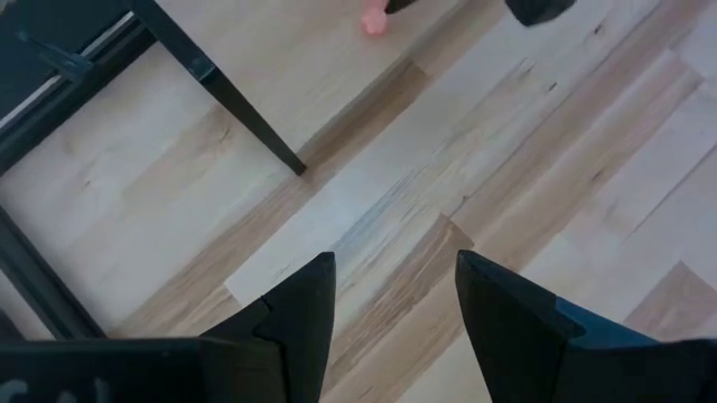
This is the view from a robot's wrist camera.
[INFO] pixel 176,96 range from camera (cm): 34.9
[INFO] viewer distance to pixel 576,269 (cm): 31.0
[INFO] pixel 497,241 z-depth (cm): 31.7
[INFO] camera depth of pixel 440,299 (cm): 31.1
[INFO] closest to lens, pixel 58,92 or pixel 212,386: pixel 212,386
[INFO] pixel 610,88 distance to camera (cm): 33.4
